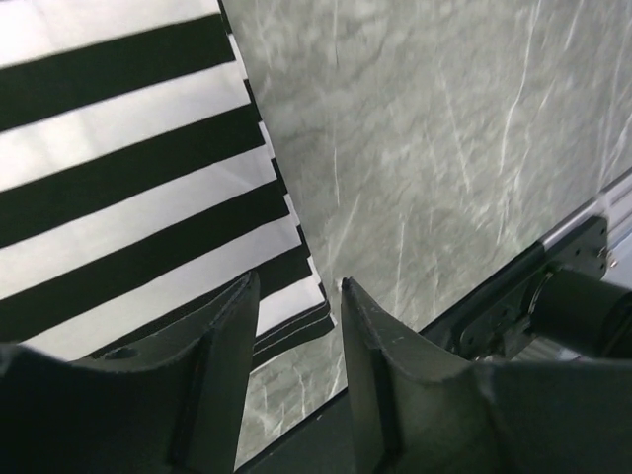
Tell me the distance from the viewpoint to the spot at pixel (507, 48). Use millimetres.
250 millimetres
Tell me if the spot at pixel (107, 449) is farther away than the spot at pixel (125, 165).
No
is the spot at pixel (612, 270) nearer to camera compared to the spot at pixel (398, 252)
No
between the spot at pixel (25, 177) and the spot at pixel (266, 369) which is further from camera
The spot at pixel (266, 369)
